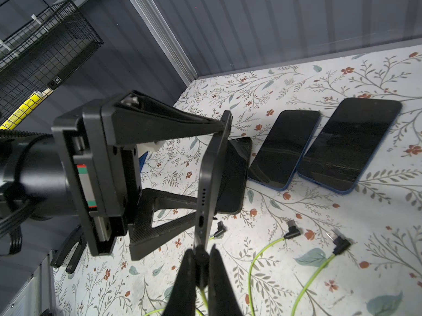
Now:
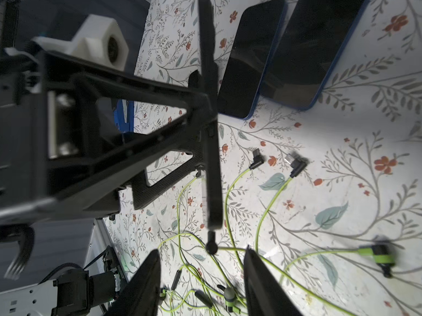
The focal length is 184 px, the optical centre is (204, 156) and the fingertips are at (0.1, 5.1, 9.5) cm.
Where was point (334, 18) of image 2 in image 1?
[365, 133]
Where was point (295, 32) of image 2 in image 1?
[329, 135]
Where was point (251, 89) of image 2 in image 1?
[287, 166]
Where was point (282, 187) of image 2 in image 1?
[323, 265]
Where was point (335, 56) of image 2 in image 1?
[368, 159]
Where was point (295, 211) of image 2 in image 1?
[340, 294]
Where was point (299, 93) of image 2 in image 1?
[337, 179]
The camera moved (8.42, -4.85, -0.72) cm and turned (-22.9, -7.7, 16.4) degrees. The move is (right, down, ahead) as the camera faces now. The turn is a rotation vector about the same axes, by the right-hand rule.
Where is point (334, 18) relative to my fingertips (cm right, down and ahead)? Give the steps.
Match in image 1: (365, 133)
Lens distortion: small
With the camera's turn undone = (365, 133) rotated by (22.9, 7.7, -16.4) degrees = (430, -34)
Parallax in x = 430 - 334 = 96 px
Pixels from centre = 430 - 204 = 226 px
Depth = (focal length * move right - pixels from centre * move ahead) / parallax = (184 * 8.42 - 226 * (-0.72)) / 96 = (1549.28 - (-162.72)) / 96 = 1712 / 96 = 17.8 cm
Right of the camera ~ 12.7 cm
Down from the camera ~ -12.5 cm
Offset = (right, down, depth) - fingertips = (12.7, -12.5, 17.8) - (0.1, 5.1, 9.5) = (12.6, -17.6, 8.3) cm
Between the fingers? no
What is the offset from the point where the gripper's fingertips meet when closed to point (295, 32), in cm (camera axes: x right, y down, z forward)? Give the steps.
Match in image 1: (329, 135)
Lens distortion: small
With the camera's turn undone = (329, 135) rotated by (22.9, 7.7, -16.4) degrees = (373, -9)
Parallax in x = 373 - 295 = 78 px
Pixels from centre = 373 - 204 = 169 px
Depth = (focal length * move right - pixels from centre * move ahead) / parallax = (184 * 8.42 - 169 * (-0.72)) / 78 = (1549.28 - (-121.68)) / 78 = 1670.96 / 78 = 21.4 cm
Right of the camera ~ 10.6 cm
Down from the camera ~ -13.5 cm
Offset = (right, down, depth) - fingertips = (10.6, -13.5, 21.4) - (0.1, 5.1, 9.5) = (10.5, -18.6, 11.9) cm
Between the fingers? no
